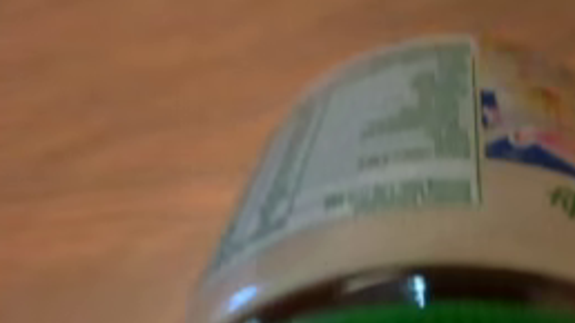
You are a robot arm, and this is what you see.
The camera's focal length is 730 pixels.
How much more distant from the viewpoint is point column 339, row 52 than point column 395, row 223? Give it in centimeters. Leave out the unit.
25.1

i need the depth for point column 79, row 43
Give it in centimeters. Leave out the unit.
35.2

What's the distance from my viewpoint to point column 16, row 161? Give it in centimeters. Leave out the unit.
37.1

Depth difference? point column 50, row 30 vs. point column 384, row 252. Give it in centimeters. Leave out the unit.
28.9

